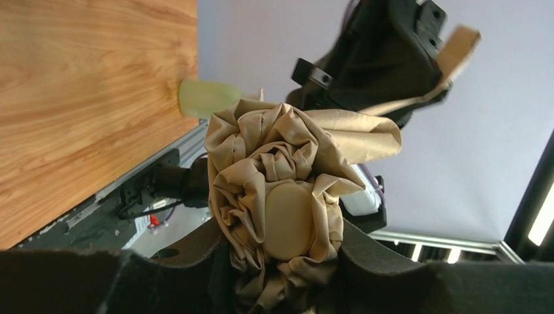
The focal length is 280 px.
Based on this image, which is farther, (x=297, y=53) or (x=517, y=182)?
(x=517, y=182)

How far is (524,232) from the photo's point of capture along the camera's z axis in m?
2.236

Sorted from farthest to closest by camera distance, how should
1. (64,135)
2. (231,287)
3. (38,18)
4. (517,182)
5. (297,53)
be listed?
(517,182)
(297,53)
(64,135)
(38,18)
(231,287)

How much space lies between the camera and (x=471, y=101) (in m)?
0.725

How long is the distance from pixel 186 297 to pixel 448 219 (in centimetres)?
97.6

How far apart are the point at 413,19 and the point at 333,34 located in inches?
21.73

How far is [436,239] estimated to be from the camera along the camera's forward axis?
882 millimetres

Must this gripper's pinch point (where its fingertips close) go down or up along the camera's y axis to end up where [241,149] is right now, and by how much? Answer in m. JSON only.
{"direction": "up", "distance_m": 0.021}

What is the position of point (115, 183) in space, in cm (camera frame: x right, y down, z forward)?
(-26.2, 3.7, 44.1)

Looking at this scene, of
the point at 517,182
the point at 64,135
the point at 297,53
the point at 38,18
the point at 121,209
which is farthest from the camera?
the point at 517,182

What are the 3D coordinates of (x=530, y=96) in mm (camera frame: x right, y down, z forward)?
(629, -160, 705)

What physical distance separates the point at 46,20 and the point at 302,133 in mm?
355

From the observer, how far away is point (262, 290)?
8.8 cm

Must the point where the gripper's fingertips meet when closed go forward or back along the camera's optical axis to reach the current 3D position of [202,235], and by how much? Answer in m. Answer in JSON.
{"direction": "back", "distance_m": 0.065}

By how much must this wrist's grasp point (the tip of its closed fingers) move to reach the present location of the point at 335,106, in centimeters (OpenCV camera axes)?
(4.4, -5.9, 7.5)

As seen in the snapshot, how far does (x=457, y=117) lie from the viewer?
2.443 feet

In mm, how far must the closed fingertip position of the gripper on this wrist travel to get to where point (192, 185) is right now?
393

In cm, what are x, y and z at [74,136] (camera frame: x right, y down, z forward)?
(-26.0, -2.9, 34.9)

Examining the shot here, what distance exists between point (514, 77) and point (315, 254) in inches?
34.03

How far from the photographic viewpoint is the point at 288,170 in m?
0.088

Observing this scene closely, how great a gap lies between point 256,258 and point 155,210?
0.509 m

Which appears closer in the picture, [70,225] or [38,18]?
[38,18]

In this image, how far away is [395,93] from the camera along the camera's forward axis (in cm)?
16.7

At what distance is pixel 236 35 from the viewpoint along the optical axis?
28.91 inches

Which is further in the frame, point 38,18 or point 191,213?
point 191,213

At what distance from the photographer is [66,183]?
0.347m

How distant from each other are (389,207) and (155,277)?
905 mm
